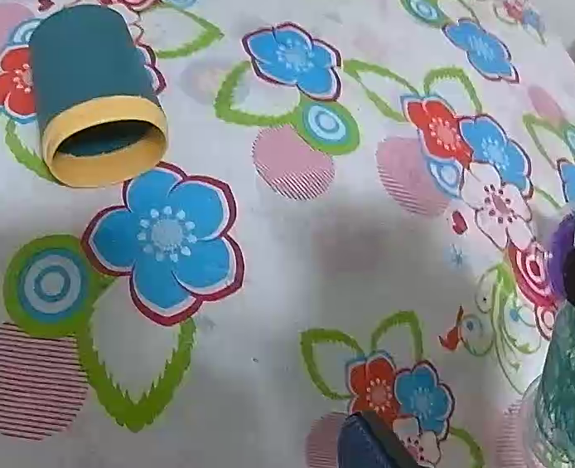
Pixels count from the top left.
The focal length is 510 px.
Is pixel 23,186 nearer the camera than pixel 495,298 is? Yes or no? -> yes
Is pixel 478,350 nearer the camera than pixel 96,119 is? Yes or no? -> no
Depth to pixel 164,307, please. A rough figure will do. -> 0.25 m
